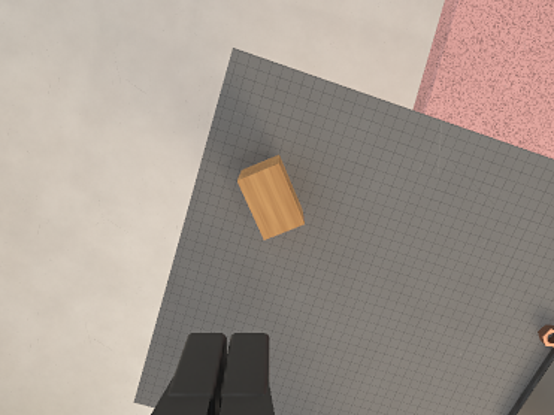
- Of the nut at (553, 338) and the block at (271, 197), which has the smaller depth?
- The block
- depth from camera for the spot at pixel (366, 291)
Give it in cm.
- ~38.3 cm
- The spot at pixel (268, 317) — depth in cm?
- ~39.0 cm
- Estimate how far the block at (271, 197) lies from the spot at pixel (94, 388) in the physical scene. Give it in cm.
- ~140.9 cm
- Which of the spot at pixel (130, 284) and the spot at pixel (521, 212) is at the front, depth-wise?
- The spot at pixel (521, 212)
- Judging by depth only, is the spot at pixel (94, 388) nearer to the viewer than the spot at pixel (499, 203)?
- No
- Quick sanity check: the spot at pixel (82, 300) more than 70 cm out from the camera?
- Yes
